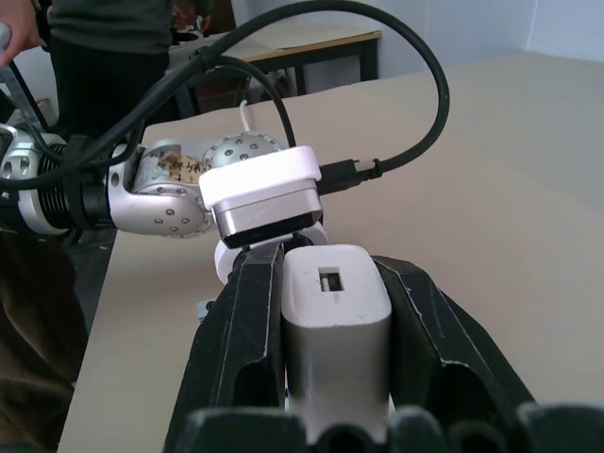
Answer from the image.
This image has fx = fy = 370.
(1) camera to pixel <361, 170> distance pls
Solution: 6.7 inches.
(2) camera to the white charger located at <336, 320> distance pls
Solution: 2.8 inches.
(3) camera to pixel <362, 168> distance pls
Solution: 6.7 inches.
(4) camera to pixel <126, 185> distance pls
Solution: 9.5 inches.
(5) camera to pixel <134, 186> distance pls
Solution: 9.7 inches.
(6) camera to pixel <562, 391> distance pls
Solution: 7.2 inches.
